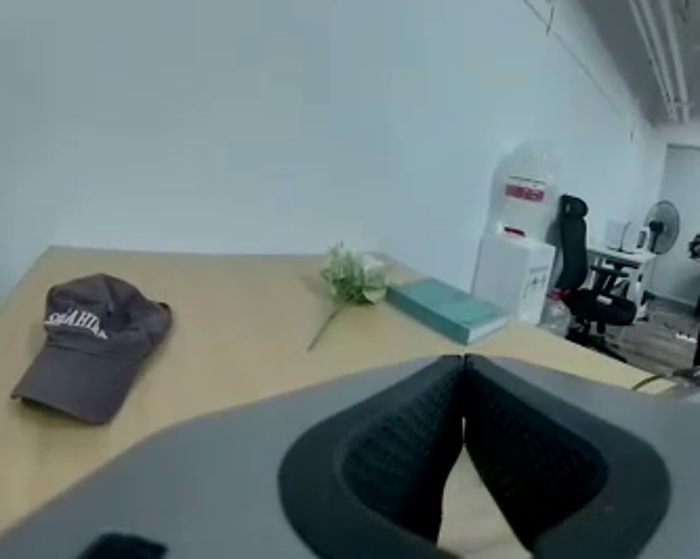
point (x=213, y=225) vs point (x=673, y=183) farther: Point (x=673, y=183)
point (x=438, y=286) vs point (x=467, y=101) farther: Point (x=467, y=101)
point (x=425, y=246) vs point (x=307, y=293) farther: Point (x=425, y=246)
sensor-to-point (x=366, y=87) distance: 105.1 cm
